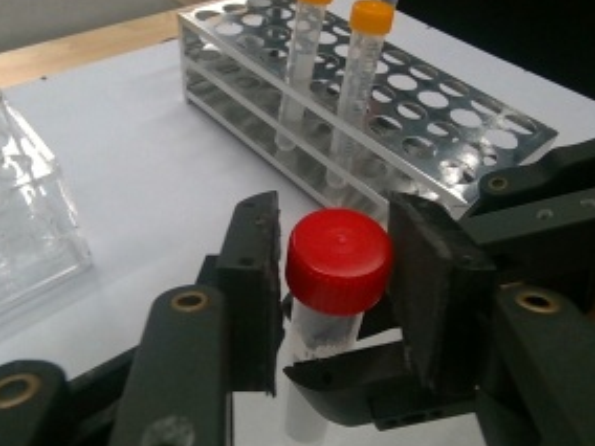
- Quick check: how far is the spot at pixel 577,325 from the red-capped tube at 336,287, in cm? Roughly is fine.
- 4cm
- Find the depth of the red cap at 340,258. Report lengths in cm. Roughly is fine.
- 9cm
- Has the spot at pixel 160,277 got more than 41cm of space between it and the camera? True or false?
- false
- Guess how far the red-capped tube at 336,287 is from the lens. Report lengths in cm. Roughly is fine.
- 9cm
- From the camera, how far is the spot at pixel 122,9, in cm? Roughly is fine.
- 204cm
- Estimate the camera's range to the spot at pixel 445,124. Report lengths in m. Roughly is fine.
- 0.26m
